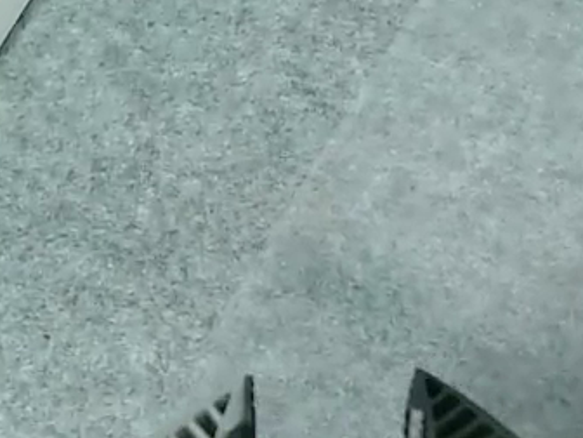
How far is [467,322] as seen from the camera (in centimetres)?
27.2

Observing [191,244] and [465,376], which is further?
[191,244]

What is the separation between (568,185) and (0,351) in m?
0.216

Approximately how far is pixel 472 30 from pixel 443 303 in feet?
0.362

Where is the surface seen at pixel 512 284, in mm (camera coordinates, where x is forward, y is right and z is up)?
(275, 79, -23)

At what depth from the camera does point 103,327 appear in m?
0.287

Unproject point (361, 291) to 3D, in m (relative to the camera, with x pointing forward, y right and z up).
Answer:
(0.280, 0.025, -0.026)

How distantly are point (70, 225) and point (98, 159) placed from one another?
2.8 cm

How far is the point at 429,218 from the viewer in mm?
286

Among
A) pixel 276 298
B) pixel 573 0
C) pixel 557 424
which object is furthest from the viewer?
pixel 573 0

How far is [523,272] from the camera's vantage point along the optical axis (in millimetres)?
276

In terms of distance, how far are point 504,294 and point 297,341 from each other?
7.5 cm

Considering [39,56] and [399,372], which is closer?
[399,372]

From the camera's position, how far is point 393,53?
1.021ft

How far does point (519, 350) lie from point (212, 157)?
13.5 centimetres

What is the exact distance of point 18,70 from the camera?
327 mm

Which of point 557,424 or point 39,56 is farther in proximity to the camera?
point 39,56

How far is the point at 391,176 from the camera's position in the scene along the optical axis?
294 millimetres

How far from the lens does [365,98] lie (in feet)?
1.003

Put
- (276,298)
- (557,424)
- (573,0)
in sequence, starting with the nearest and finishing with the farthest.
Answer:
(557,424), (276,298), (573,0)

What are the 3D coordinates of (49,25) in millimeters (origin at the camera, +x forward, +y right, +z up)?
(333, -99, 79)

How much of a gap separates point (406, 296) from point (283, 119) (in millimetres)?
85

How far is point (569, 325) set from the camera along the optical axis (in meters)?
0.267
